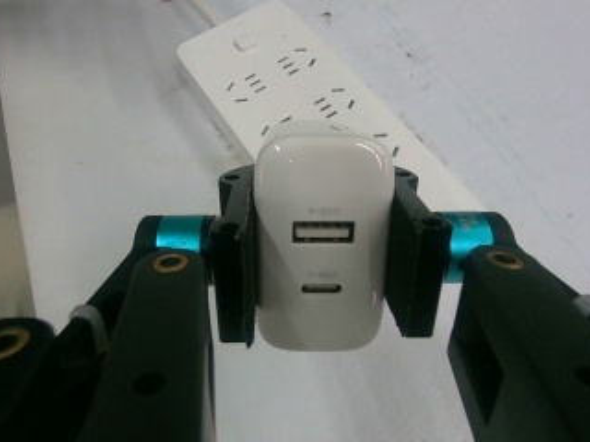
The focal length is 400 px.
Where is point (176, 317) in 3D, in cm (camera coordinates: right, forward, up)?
(-1.8, 6.1, -1.5)

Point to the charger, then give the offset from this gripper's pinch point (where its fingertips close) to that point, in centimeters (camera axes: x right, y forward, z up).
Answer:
(318, 234), offset (0.1, -1.3, 0.3)

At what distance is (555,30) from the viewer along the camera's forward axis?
0.31 metres

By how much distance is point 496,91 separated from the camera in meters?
0.28

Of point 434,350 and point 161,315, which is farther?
point 434,350

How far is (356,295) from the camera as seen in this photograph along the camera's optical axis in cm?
10.5

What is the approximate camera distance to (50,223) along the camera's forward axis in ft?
0.83

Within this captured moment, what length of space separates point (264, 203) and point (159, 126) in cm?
21.3

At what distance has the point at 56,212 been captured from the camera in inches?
10.04

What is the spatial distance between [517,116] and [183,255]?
27.4 cm

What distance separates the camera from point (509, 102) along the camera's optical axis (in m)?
0.28

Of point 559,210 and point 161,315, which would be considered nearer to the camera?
point 161,315

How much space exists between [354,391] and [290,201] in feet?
0.49

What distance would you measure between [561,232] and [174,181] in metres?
0.24

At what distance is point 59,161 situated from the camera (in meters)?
0.27

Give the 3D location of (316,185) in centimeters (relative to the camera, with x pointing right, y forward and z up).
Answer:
(0.5, 9.6, 0.9)

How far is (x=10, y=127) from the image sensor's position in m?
0.28

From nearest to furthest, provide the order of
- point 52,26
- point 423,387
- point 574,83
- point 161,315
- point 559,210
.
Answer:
point 161,315, point 423,387, point 559,210, point 574,83, point 52,26
